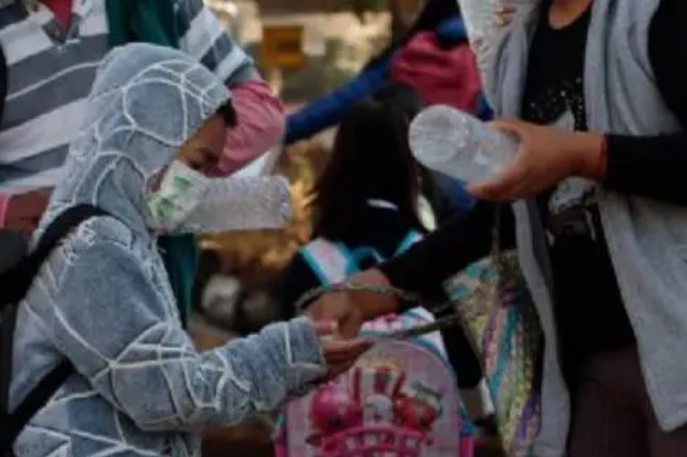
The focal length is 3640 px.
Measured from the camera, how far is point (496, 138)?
5354 millimetres

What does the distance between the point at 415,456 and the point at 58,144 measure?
6.22 ft

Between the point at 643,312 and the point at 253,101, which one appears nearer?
the point at 643,312

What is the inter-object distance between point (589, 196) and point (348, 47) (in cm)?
1977

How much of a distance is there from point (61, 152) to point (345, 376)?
1.80 meters

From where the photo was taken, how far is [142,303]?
5819mm

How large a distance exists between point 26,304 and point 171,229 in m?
0.30

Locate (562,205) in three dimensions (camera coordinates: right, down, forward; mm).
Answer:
(339, -36, 5630)

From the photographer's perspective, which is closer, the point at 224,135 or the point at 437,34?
the point at 224,135

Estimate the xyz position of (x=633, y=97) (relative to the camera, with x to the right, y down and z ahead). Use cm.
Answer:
(43, -20, 544)

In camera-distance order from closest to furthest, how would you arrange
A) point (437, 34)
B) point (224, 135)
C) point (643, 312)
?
point (643, 312) < point (224, 135) < point (437, 34)

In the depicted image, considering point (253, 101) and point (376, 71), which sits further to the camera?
point (376, 71)

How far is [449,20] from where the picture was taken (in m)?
10.5

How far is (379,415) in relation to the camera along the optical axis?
8536mm

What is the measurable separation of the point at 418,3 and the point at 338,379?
6.80 meters

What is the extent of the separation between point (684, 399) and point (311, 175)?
12.8 meters

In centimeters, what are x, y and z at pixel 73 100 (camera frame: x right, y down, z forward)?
(-51, -24, 692)

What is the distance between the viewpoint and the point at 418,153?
566 cm

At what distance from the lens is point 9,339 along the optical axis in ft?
19.3

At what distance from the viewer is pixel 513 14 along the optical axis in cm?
585

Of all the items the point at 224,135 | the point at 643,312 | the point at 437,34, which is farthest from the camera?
the point at 437,34

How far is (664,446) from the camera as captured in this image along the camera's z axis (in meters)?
5.37

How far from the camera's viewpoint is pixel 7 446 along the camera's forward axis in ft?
19.1
